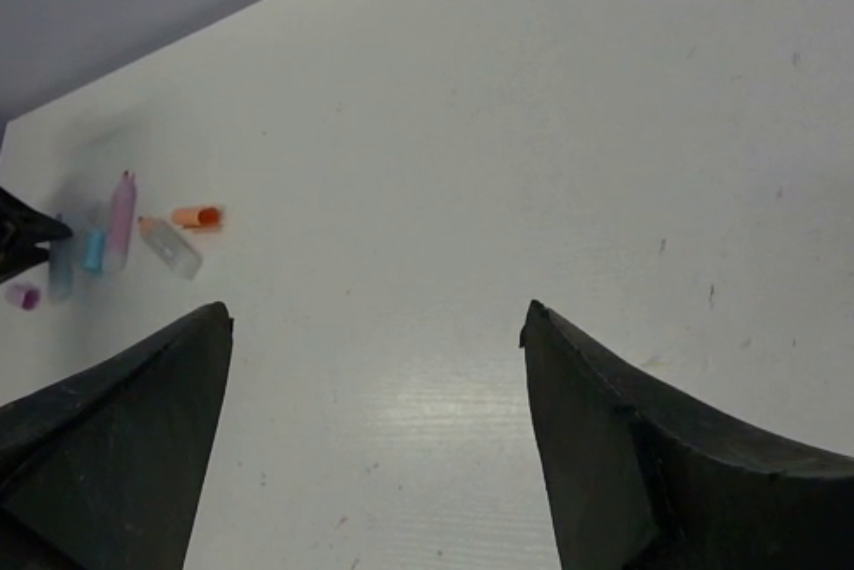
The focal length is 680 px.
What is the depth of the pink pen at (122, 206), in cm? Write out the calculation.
Physical span ≈ 10.1 cm
Edges: (115, 270), (127, 172)
Span in pixels = √((127 - 115)² + (270 - 172)²) = 99 px
Depth = focal length · physical span / span in pixels = 680 · 10.1 / 99 = 69.4 cm
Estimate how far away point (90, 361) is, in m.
0.640
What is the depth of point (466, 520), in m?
0.390
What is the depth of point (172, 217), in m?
0.597
